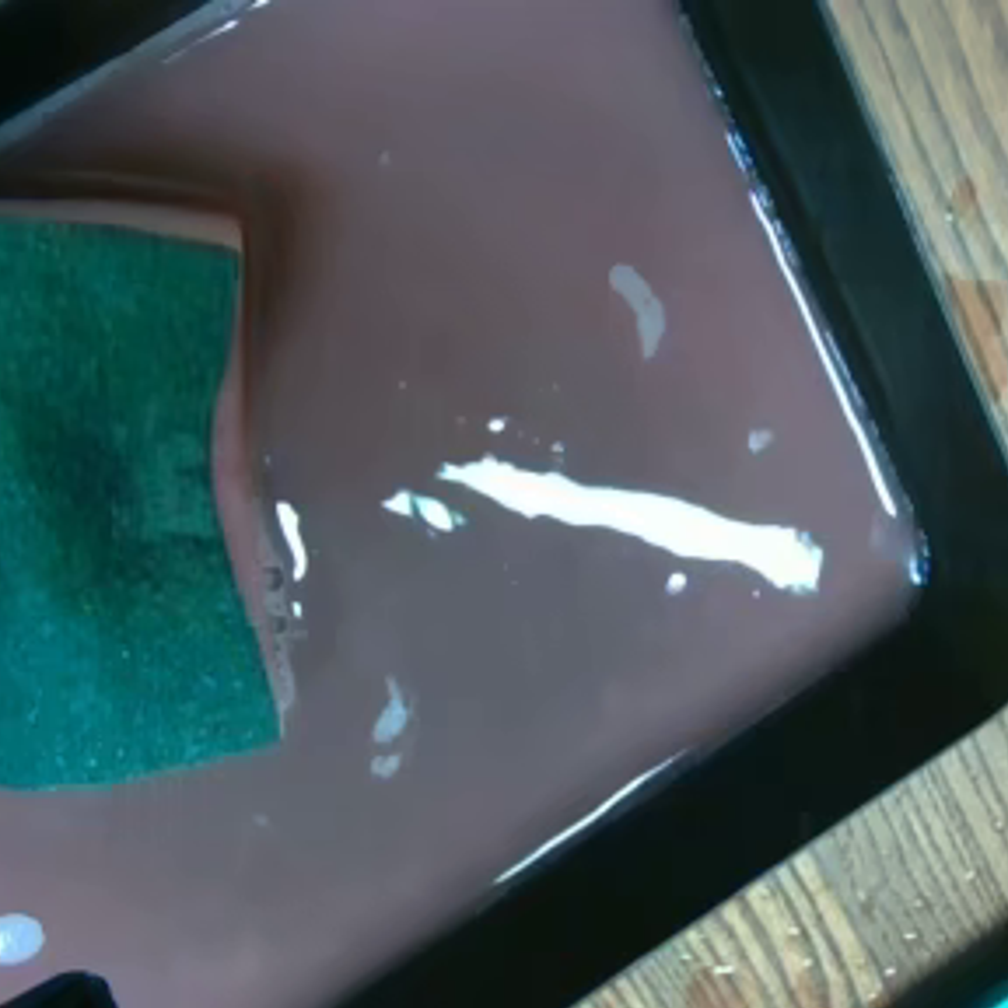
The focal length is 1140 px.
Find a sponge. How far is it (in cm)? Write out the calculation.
Pixel: (61, 320)
Endpoints: (42, 221), (91, 786)
Size in the image = sqrt((91 - 42)^2 + (786 - 221)^2) = 567 px
Actual size: about 8.9 cm
Distance from the camera = focal length * actual size / size in the image = 1140 * 8.9 / 567 = 17.9 cm
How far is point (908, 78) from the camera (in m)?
0.23
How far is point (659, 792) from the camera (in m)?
0.26
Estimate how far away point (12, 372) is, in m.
0.17
